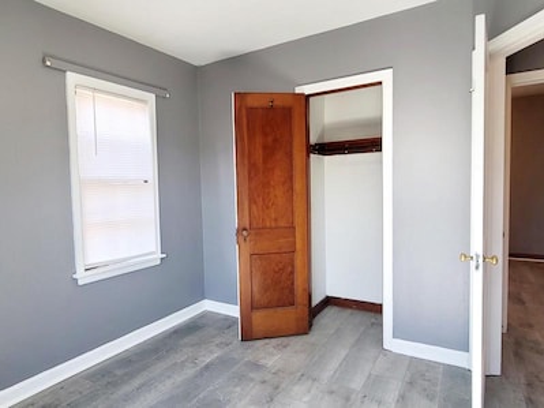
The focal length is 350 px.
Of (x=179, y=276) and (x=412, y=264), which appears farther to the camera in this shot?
(x=179, y=276)

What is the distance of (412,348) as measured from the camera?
2.92 metres

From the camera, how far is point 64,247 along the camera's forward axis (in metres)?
2.33

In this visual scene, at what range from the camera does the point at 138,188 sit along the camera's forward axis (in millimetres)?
2907

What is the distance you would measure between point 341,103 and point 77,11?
8.60 ft

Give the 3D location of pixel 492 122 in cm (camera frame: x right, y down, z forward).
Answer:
(142, -54, 259)

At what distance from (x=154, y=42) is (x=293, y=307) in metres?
2.66

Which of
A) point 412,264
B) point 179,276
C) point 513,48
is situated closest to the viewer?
point 513,48

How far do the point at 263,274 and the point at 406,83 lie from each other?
75.0 inches

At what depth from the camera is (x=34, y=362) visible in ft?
6.99

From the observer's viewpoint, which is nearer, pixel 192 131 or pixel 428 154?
pixel 428 154

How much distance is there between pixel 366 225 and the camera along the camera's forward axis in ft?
12.6

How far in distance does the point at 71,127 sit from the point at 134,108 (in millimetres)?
642

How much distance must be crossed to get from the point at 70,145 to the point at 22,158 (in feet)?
1.13

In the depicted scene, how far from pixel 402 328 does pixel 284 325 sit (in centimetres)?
95

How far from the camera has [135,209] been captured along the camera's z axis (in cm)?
288

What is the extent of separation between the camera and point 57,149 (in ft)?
7.46

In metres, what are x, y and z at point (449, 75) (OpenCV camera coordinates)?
(1.22, -0.90, 2.71)

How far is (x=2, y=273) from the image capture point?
6.40 feet

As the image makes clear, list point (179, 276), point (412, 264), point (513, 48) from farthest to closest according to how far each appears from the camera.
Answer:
point (179, 276)
point (412, 264)
point (513, 48)

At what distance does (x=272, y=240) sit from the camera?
3181mm

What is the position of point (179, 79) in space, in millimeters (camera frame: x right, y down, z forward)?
(-939, -1238, 3414)
